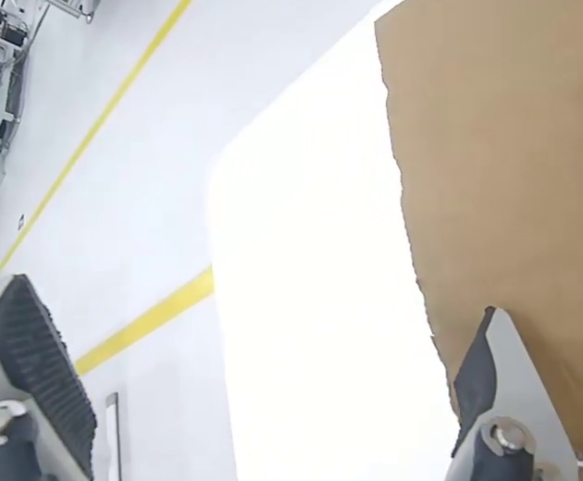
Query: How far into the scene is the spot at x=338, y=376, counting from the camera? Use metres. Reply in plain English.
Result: Depth: 0.37 m.
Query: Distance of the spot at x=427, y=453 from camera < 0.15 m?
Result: no
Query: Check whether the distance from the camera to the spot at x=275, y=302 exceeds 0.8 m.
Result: no
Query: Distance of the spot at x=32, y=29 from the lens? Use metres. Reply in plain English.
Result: I'd say 4.56 m.
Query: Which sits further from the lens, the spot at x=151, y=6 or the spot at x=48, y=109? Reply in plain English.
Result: The spot at x=48, y=109 is farther.
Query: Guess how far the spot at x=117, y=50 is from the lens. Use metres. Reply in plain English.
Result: It's about 2.72 m away.
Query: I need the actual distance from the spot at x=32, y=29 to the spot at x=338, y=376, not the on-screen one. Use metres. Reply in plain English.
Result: Approximately 5.49 m.
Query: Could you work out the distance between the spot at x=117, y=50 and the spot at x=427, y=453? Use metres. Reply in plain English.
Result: ~2.97 m
